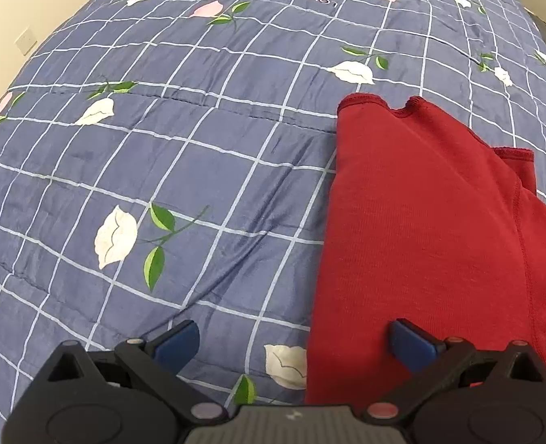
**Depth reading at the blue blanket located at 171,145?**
Around 26.0 cm

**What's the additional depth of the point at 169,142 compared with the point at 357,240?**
Around 9.2 cm

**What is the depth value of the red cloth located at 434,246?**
Around 16.4 cm

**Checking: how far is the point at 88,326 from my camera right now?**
Around 20.6 cm

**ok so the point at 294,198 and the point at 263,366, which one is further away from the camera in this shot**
The point at 294,198

